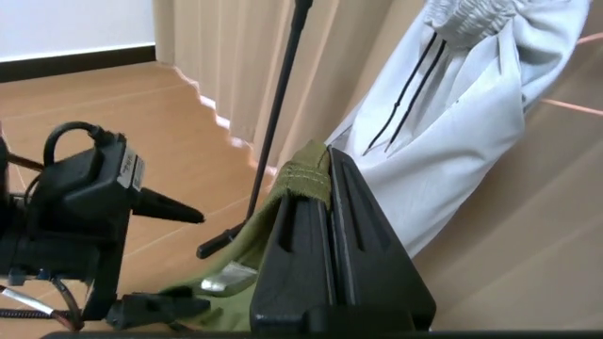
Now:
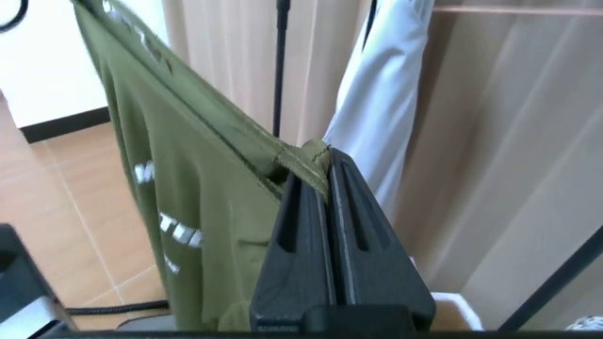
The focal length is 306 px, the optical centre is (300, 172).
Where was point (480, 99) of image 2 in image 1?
[506, 158]
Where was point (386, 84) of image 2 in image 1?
[447, 182]
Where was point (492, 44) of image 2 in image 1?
[538, 106]
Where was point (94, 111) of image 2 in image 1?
[54, 63]
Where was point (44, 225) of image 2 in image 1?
out of view
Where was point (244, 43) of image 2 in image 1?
[244, 27]
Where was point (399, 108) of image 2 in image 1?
[450, 207]
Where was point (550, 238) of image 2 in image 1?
[540, 306]
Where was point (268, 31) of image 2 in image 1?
[276, 21]
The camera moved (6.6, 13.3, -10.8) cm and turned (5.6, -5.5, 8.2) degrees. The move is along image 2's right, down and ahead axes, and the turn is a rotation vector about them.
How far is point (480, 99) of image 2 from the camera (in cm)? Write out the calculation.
Same point in image 1: (506, 158)
Lens distortion: small
Corrected for the turn = (506, 158) rotated by (-5.6, 5.5, -8.2) degrees = (548, 154)
Disparity in x = 548 − 480 = 68 px
Pixels from centre = 548 − 300 = 248 px
Depth = (focal length × move right − pixels from centre × move ahead) / disparity = (306 × 6.6 − 248 × (-10.8)) / 68 = (2019.6 − (-2678.4)) / 68 = 4698 / 68 = 69.1 cm
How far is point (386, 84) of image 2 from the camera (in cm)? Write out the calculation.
Same point in image 1: (447, 182)
Lens distortion: small
Corrected for the turn = (447, 182) rotated by (-5.6, 5.5, -8.2) degrees = (488, 189)
Disparity in y = 189 − 84 = 105 px
Pixels from centre = 189 − 172 = 17 px
Depth = (focal length × move down − pixels from centre × move ahead) / disparity = (306 × 13.3 − 17 × (-10.8)) / 105 = (4069.8 − (-183.6)) / 105 = 4253.4 / 105 = 40.5 cm
